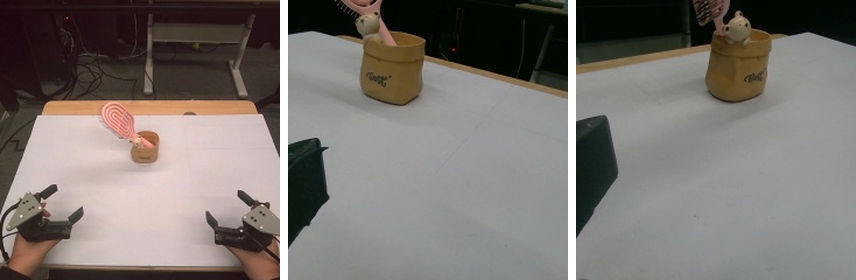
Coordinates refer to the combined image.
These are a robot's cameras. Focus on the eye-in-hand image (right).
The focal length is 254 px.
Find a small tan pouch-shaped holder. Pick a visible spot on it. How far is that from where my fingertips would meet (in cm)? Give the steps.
Where the fingertips would meet: pixel (740, 129), depth ≈ 10.8 cm
Small tan pouch-shaped holder: pixel (738, 65), depth ≈ 30.7 cm
Forward = object depth - fingertip depth = 30.7 - 10.8 = 19.9 cm
Right of the fingertips ≈ 0.7 cm
Down from the fingertips ≈ -8.6 cm
Distance = √(forward² + right² + down²) = √(19.9² + 0.7² + (-8.6)²) = 21.7 cm
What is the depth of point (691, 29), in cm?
173.9
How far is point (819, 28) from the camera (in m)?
1.256
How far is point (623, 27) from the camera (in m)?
1.546
